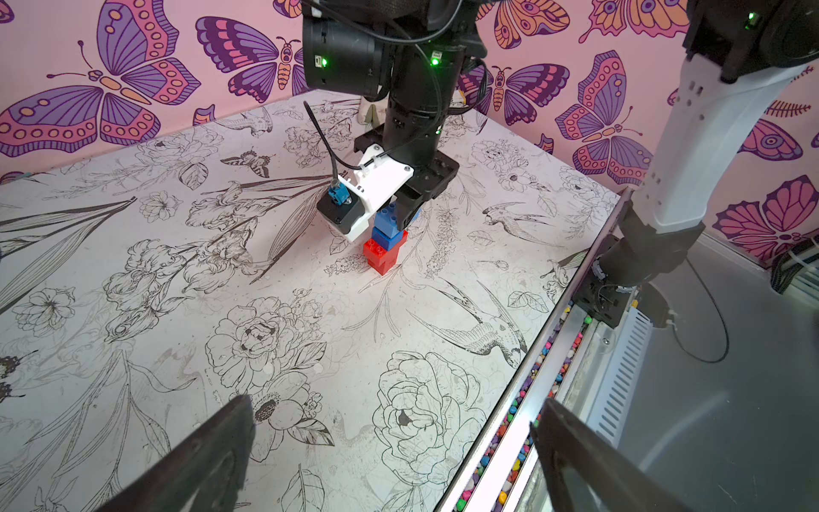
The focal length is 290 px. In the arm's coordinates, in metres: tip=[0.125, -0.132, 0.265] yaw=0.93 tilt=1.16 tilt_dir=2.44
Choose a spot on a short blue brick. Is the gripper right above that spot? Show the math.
Short blue brick: pixel (388, 242)
Where the gripper would land: (361, 473)
Error right in the picture ~ 0.015 m
Error up in the picture ~ 0.228 m
Picture right, in the arm's axes = (cos(yaw), sin(yaw)) = (cos(0.93), sin(0.93)) = (0.598, 0.802)
Picture up, in the arm's axes = (-sin(yaw), cos(yaw)) = (-0.802, 0.598)
Move = error right * picture right + error up * picture up = 0.015 * (0.598, 0.802) + 0.228 * (-0.802, 0.598) = (-0.174, 0.148) m
Target = tip + move = (0.125, -0.132) + (-0.174, 0.148) = (-0.049, 0.016) m
Distance to move = sqrt((-0.174)**2 + 0.148**2) = 0.228 m
Lined up (within 0.02 m)? 0.228 >= 0.02, so no
